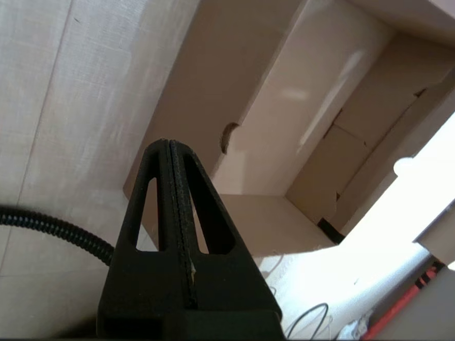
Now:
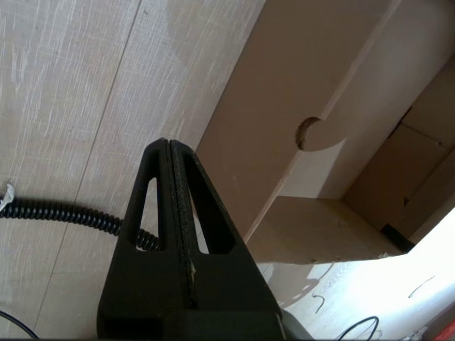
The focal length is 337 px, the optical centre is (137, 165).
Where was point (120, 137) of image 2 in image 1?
[60, 141]
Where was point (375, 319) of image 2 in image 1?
[324, 306]
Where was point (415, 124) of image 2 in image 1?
[345, 126]
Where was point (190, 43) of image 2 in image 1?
[124, 49]
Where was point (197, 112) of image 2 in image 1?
[136, 116]
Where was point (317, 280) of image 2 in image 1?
[268, 272]
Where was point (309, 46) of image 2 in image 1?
[230, 56]
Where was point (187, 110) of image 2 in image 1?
[126, 114]
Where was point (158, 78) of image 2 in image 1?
[95, 83]
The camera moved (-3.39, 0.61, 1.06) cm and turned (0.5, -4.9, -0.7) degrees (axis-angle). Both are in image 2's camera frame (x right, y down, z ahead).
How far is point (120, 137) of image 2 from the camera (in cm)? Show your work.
Same point in image 1: (60, 141)
Lens distortion: small
Corrected for the turn = (60, 141) rotated by (-0.5, 4.9, 0.7) degrees = (90, 144)
Shift in x = 90 - 120 = -30 px
Pixels from centre = 90 - 137 = -47 px
Depth = (focal length * move right - pixels from centre * move ahead) / shift = (337 * (-3.39) - (-47) * 1.06) / (-30) = (-1142.43 - (-49.82)) / (-30) = -1092.61 / (-30) = 36.4 cm
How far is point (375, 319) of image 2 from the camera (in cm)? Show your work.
Same point in image 1: (324, 306)
Lens distortion: too large to triangulate
Depth by eye ≈ 105.6 cm
